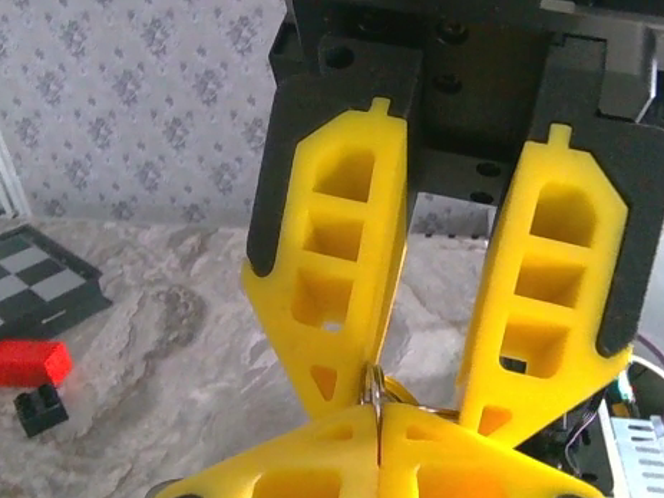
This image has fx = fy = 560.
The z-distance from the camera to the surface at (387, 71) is 10.7 cm.
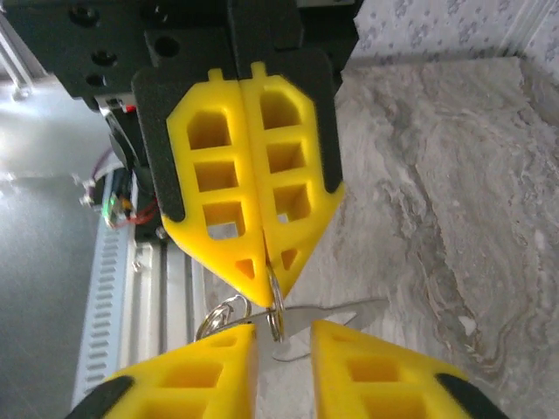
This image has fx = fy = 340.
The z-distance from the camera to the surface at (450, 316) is 38.9 cm.
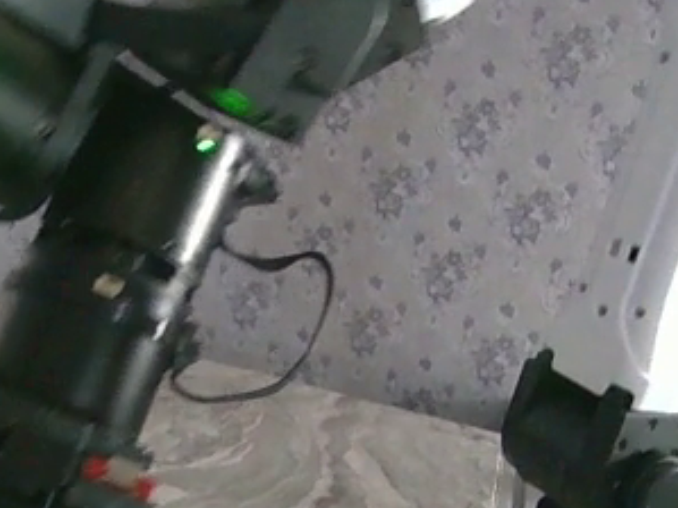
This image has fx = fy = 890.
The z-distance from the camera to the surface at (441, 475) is 64.6 cm.
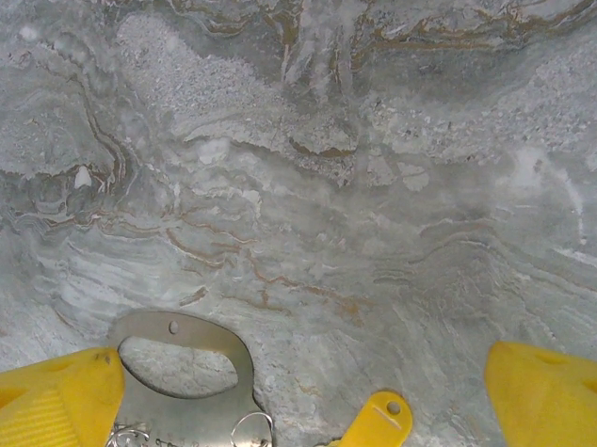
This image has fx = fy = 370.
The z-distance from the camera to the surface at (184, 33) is 25.2 cm.
